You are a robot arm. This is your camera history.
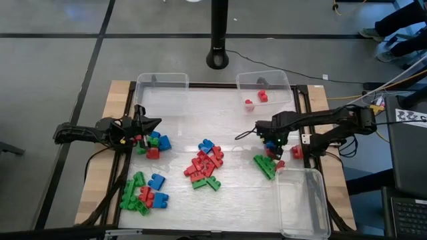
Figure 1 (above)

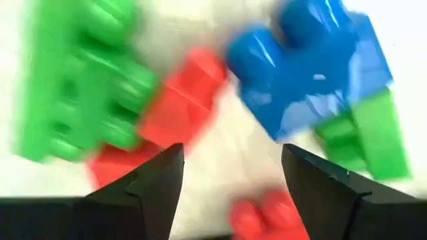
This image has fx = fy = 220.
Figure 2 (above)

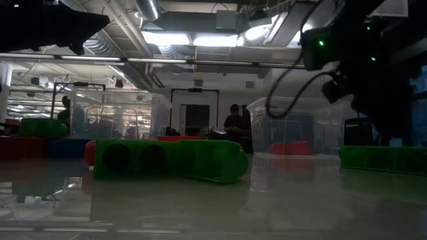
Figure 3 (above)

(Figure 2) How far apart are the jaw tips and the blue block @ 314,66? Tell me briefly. Looks like 5.9 cm.
